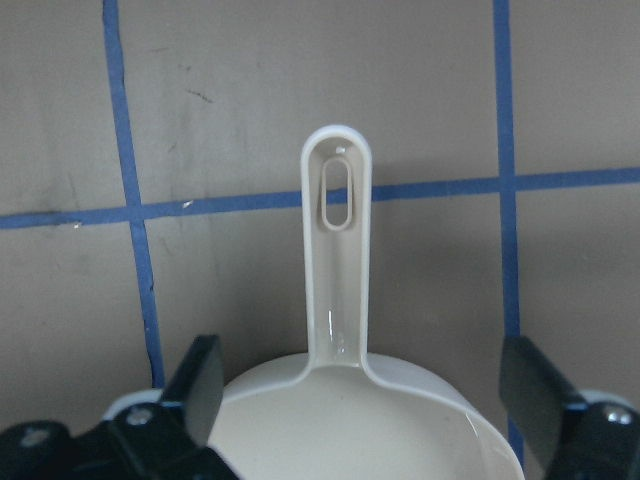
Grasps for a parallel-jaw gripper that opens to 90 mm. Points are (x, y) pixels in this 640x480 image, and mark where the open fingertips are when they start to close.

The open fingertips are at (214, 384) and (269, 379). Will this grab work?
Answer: No

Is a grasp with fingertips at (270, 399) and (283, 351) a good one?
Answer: Yes

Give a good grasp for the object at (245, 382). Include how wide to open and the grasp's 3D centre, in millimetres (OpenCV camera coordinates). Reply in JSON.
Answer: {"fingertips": [[270, 350], [281, 404]], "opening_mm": 36, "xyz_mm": [-31, 90, 298]}

